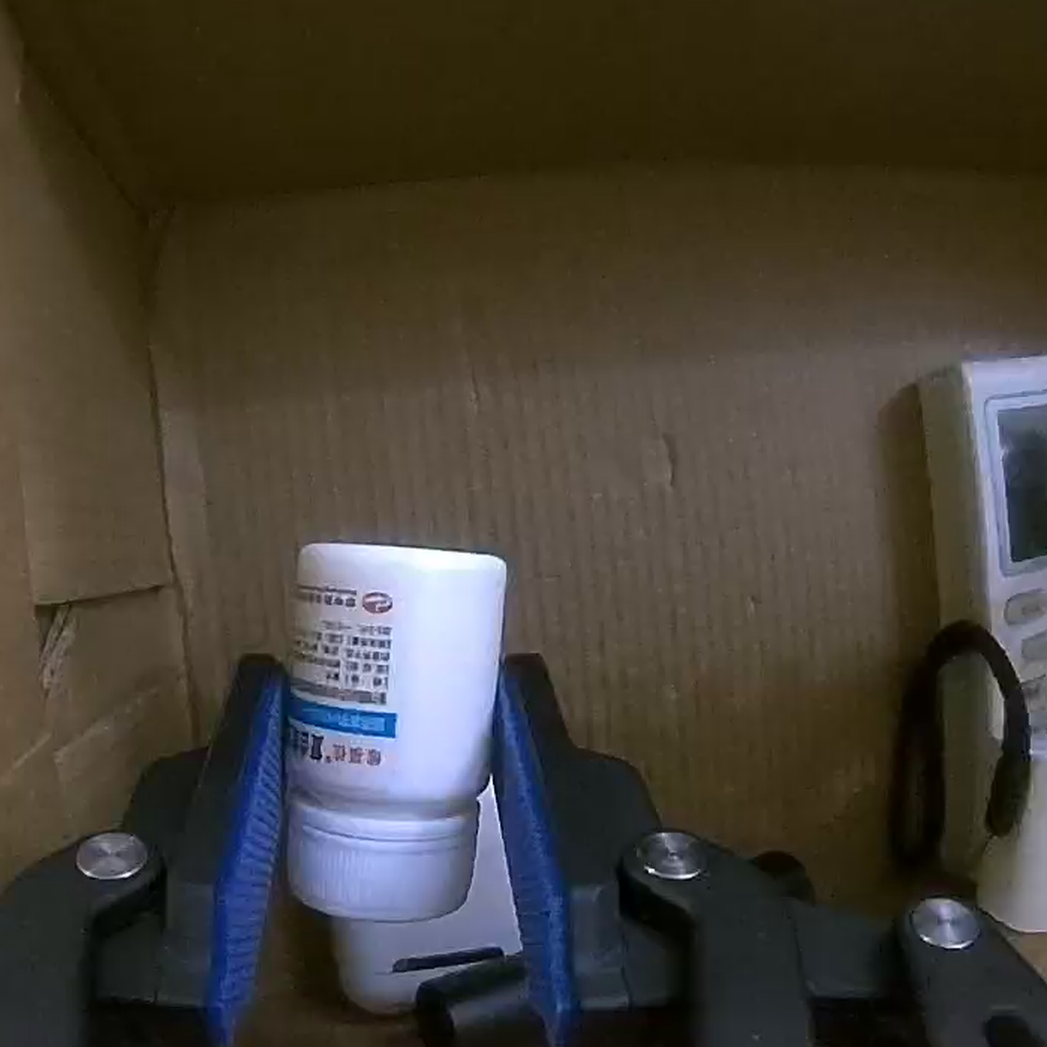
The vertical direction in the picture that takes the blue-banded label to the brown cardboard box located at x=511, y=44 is up.
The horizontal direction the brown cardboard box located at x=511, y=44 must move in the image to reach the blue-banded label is left.
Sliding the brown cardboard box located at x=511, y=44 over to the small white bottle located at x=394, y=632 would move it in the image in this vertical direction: down.
